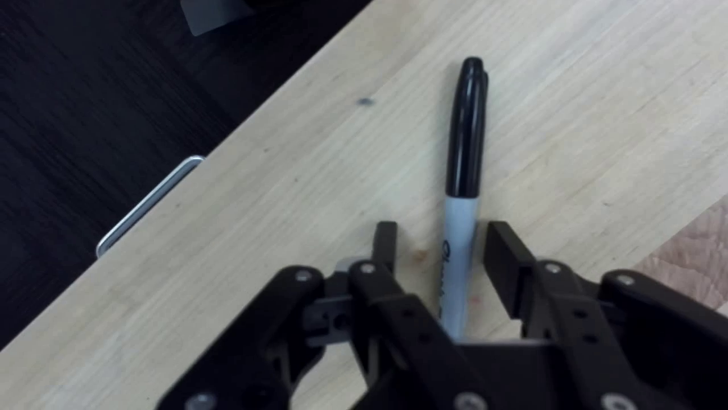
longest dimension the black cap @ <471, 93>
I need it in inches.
2.0 in.
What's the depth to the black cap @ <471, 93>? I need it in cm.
15.0 cm.
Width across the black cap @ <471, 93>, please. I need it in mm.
12 mm.
